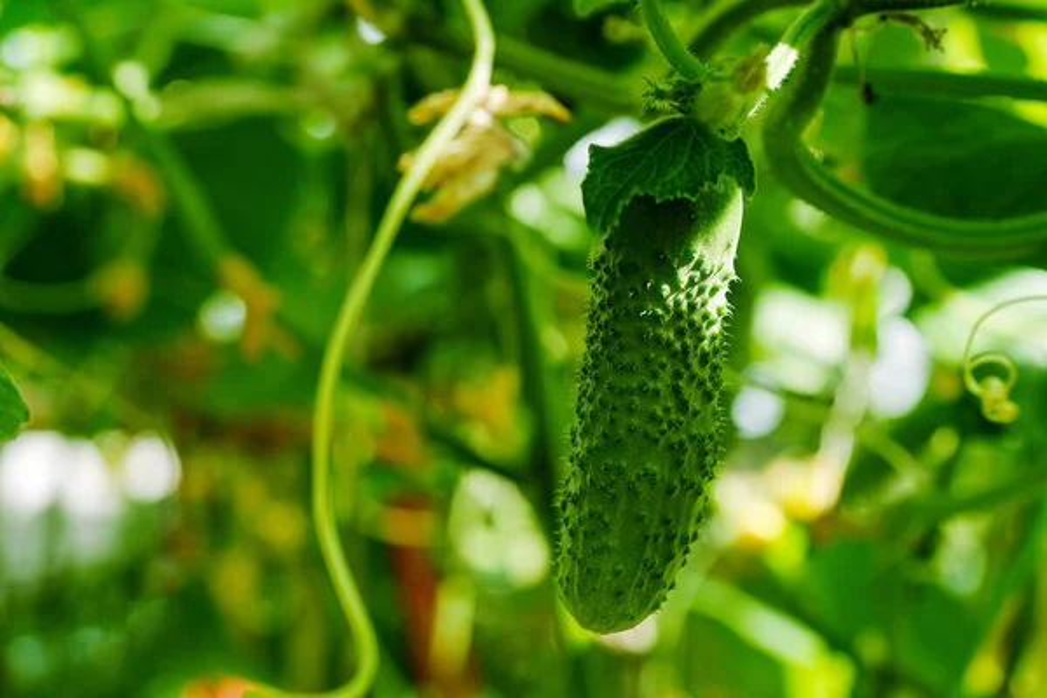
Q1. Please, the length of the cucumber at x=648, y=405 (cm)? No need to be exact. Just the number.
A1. 10

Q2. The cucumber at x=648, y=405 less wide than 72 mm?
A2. Yes

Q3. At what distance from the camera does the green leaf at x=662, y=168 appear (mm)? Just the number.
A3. 402

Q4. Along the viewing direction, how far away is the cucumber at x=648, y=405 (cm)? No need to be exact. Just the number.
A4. 41

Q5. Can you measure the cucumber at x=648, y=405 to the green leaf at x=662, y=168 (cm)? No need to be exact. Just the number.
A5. 5

